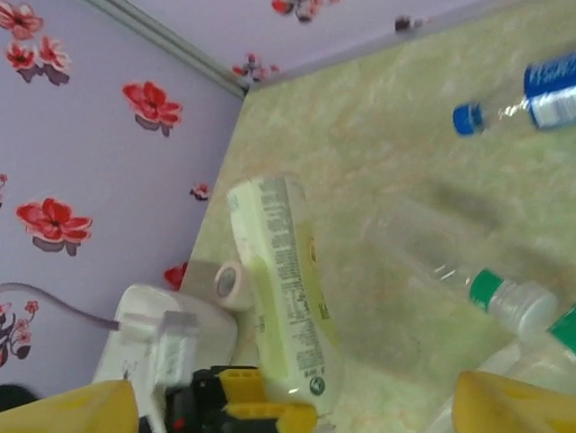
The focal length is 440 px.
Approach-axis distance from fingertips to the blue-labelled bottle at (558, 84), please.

0.276 m

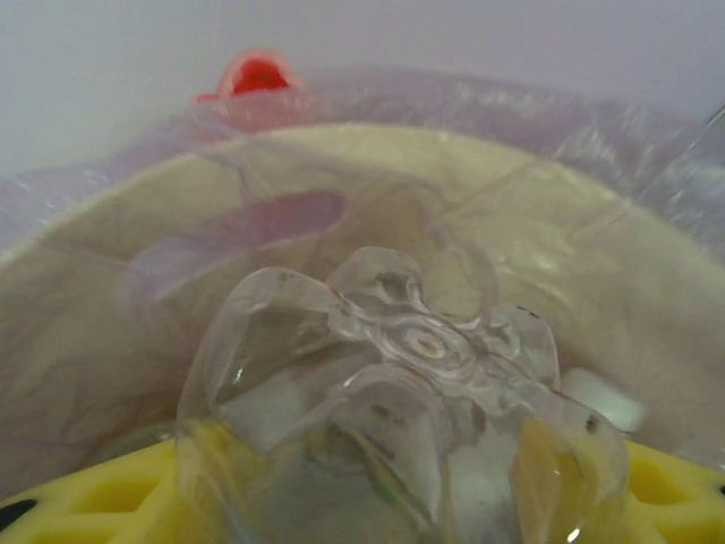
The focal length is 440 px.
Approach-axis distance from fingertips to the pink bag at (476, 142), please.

0.094 m

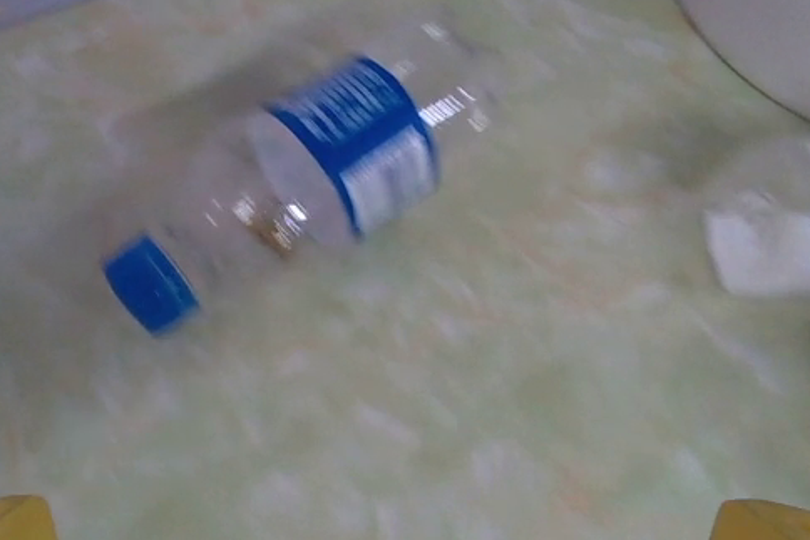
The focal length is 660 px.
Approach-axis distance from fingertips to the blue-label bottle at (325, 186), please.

0.131 m

